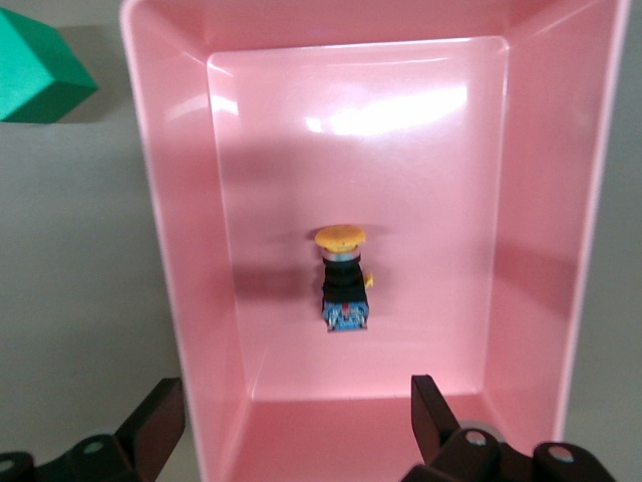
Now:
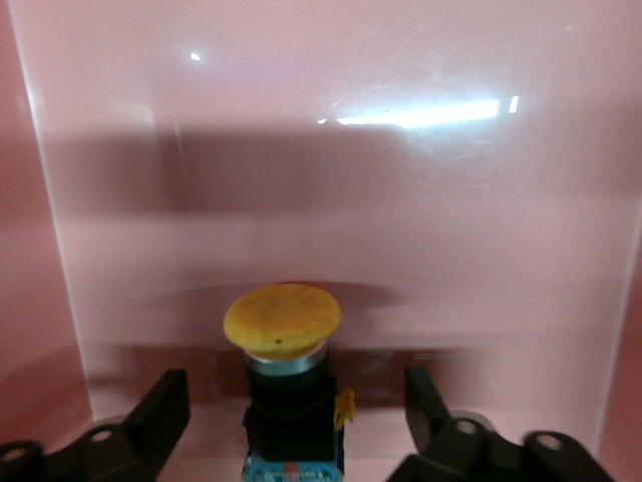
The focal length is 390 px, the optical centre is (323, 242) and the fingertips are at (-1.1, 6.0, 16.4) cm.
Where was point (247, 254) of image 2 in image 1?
[320, 211]
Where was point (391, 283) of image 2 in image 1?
[387, 223]
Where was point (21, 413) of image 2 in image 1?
[214, 290]
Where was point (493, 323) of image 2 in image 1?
[434, 241]
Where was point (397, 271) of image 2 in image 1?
[390, 216]
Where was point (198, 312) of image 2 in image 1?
[293, 243]
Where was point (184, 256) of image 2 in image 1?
[288, 212]
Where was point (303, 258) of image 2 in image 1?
[346, 212]
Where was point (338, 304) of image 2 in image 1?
[364, 233]
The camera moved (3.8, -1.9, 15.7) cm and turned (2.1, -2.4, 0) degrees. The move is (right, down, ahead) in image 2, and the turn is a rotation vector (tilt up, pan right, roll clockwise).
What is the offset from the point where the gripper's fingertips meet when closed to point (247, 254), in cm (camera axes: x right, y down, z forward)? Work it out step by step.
Same point in image 1: (320, 211)
Lens distortion: small
With the camera's turn undone = (320, 211) rotated by (-2.1, 2.4, 0) degrees = (336, 225)
Parallax in x = 336 - 247 = 89 px
Pixels from centre = 336 - 323 = 13 px
Depth = (focal length · move right - pixels from centre · move ahead) / parallax = (390 · 3.8 - 13 · 15.7) / 89 = (1482 - 204.1) / 89 = 1277.9 / 89 = 14.4 cm
Right of the camera = (x - centre x) · depth / focal length = (247 - 323) · 14.4 / 390 = -2.8 cm
Down from the camera = (y - centre y) · depth / focal length = (254 - 242) · 14.4 / 390 = 0.4 cm
From the fingertips = (right, down, depth) - fingertips = (-2.8, 0.4, 14.4) - (-1.1, 6.0, 16.4) = (-1.7, -5.6, -2.0) cm
Would closing now pinch that exact spot? no
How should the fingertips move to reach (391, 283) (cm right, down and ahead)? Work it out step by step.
Same point in image 1: (387, 223)
Lens distortion: small
With the camera's turn undone = (387, 223) rotated by (-2.1, 2.4, 0) degrees = (404, 237)
Parallax in y = 237 - 283 = -46 px
Pixels from centre = 237 - 242 = -5 px
Depth = (focal length · move down - pixels from centre · move ahead) / parallax = (390 · (-1.9) - (-5) · 15.7) / (-46) = (-741 - (-78.5)) / (-46) = -662.5 / (-46) = 14.4 cm
Right of the camera = (x - centre x) · depth / focal length = (391 - 323) · 14.4 / 390 = 2.5 cm
Down from the camera = (y - centre y) · depth / focal length = (283 - 242) · 14.4 / 390 = 1.5 cm
From the fingertips = (right, down, depth) - fingertips = (2.5, 1.5, 14.4) - (-1.1, 6.0, 16.4) = (3.6, -4.5, -2.0) cm
Would closing now pinch that exact spot? no
